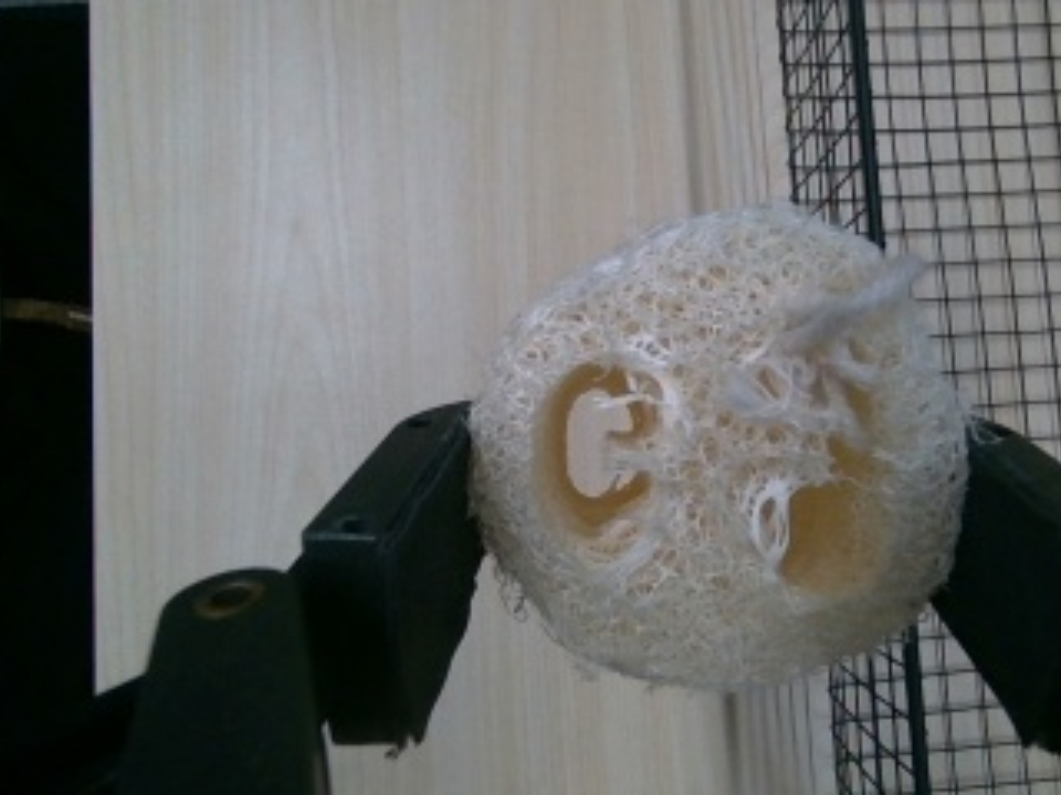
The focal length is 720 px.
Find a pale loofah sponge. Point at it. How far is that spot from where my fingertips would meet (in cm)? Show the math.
Where the fingertips would meet: pixel (682, 439), depth ~ 11.2 cm
Pale loofah sponge: pixel (721, 422), depth ~ 7.4 cm
Forward = object depth - fingertip depth = 7.4 - 11.2 = -3.8 cm
Right of the fingertips ~ 0.1 cm
Down from the fingertips ~ -0.4 cm
Total distance = sqrt(forward**2 + right**2 + down**2) = sqrt((-3.8)**2 + 0.1**2 + (-0.4)**2) = 3.8 cm
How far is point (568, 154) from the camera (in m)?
0.258
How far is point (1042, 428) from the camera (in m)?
0.258
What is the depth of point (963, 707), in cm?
25.0
